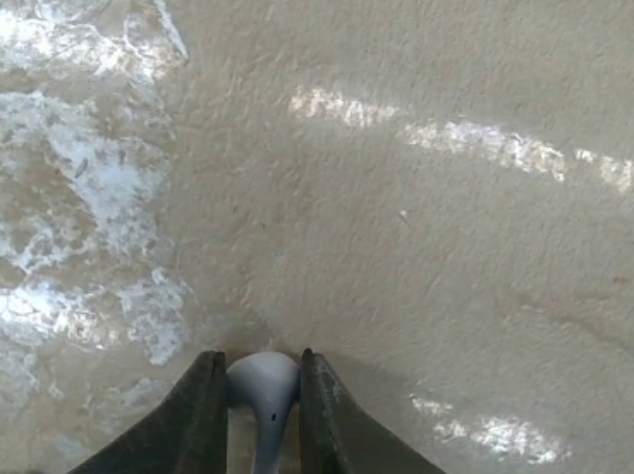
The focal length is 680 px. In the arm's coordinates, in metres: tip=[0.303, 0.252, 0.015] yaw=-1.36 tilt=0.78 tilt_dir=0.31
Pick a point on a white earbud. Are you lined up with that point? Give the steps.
White earbud: pixel (263, 380)
Spot straight below the gripper: (264, 368)
Offset right in the picture ≈ 0.001 m
Offset up in the picture ≈ -0.002 m
Picture right, in the arm's axes = (cos(yaw), sin(yaw)) = (cos(-1.36), sin(-1.36)) = (0.209, -0.978)
Picture up, in the arm's axes = (-sin(yaw), cos(yaw)) = (0.978, 0.209)
Move = offset right * picture right + offset up * picture up = 0.001 * (0.209, -0.978) + (-0.002) * (0.978, 0.209) = (-0.002, -0.001) m
New position = tip + move = (0.303, 0.252) + (-0.002, -0.001) = (0.301, 0.251) m
Length of the move = sqrt((-0.002)^2 + (-0.001)^2) = 0.002 m
Lined up (within 0.02 m)? 0.002 < 0.02, so yes
